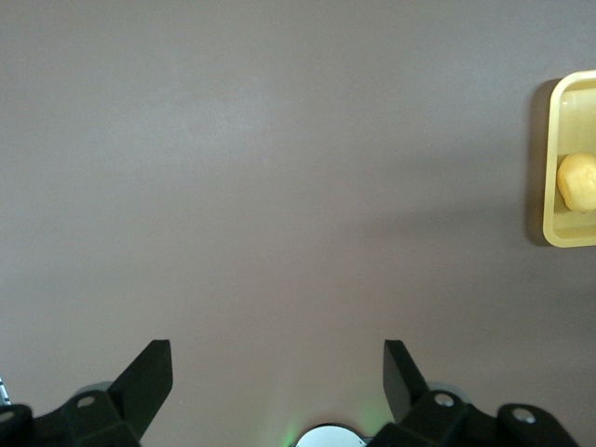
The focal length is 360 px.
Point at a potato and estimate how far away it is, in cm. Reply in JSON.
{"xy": [577, 182], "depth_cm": 53.1}
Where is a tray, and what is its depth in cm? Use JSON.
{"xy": [559, 168], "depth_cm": 56.0}
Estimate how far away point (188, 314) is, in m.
0.674
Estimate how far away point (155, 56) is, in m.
0.576
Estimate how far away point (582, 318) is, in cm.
61.1
